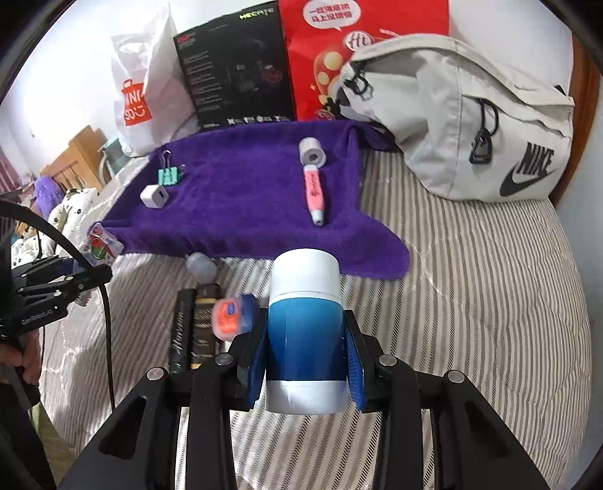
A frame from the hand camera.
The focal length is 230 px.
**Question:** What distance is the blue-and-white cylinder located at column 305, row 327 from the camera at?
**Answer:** 9 centimeters

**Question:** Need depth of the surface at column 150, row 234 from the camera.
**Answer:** 20 centimeters

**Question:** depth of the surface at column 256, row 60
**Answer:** 26 centimeters

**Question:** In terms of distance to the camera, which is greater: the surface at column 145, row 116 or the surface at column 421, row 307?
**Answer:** The surface at column 145, row 116

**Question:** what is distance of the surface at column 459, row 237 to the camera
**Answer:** 20 centimeters

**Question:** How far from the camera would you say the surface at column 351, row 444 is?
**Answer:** 11 centimeters

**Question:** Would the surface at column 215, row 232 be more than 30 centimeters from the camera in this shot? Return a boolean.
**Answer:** False

